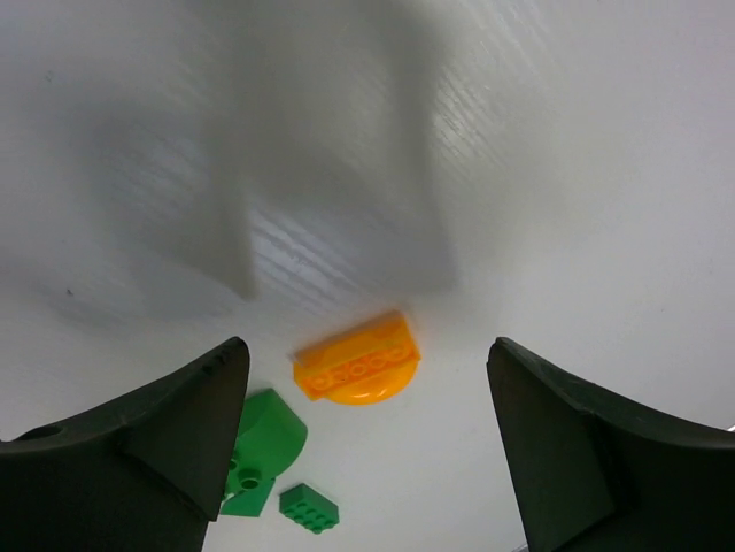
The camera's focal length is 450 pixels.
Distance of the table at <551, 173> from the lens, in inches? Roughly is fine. It's 6in away.
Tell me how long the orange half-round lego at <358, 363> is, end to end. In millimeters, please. 48mm.
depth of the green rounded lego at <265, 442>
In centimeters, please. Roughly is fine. About 18cm from the camera.
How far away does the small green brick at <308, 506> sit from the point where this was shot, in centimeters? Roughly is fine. Looks like 23cm.
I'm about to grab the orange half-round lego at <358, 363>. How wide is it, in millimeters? Best guess: 32mm.
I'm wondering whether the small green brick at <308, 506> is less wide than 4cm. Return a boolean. true
